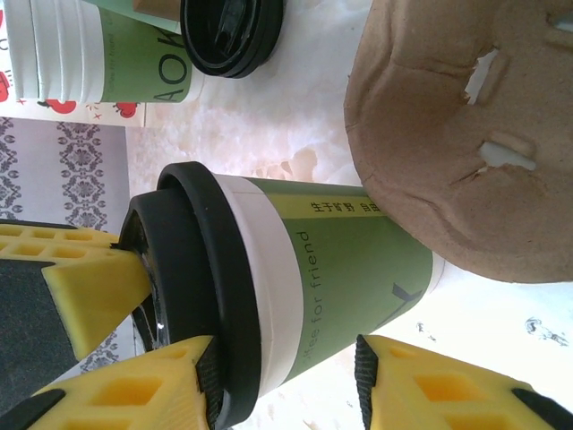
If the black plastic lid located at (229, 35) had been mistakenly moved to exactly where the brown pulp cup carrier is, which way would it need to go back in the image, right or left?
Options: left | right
left
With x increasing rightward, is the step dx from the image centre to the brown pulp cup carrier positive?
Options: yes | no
yes
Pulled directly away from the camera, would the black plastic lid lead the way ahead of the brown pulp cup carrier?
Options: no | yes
yes
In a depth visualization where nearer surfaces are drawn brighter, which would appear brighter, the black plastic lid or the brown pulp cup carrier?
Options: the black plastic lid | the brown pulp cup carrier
the brown pulp cup carrier
